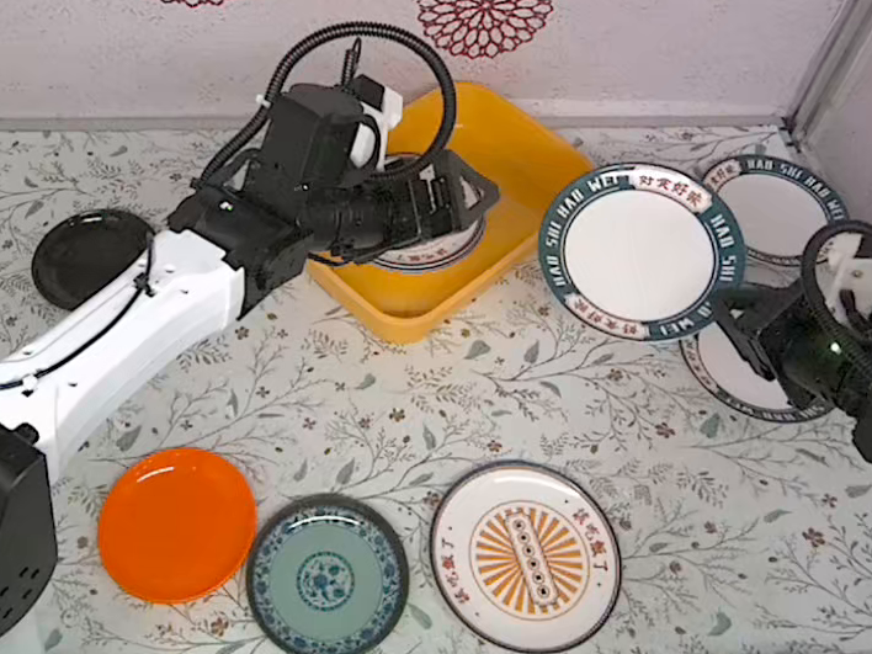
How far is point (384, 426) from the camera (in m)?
0.960
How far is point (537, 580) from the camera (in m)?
0.858
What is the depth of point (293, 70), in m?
0.638
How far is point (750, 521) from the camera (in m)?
0.900
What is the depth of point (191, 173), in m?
1.194
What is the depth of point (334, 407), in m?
0.976
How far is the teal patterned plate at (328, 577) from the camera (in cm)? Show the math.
Edge pixels: (246, 577), (409, 577)
True size ≈ 15.1 cm
Apparent size = 409 - 246 = 163 px
Focal length ≈ 920 px
Depth = focal length * true size / apparent size = 920 * 15.1 / 163 = 85.2 cm
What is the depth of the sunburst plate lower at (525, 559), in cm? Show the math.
Edge pixels: (429, 559), (621, 559)
True size ≈ 18.0 cm
Apparent size = 621 - 429 = 192 px
Depth = focal length * true size / apparent size = 920 * 18.0 / 192 = 86.2 cm
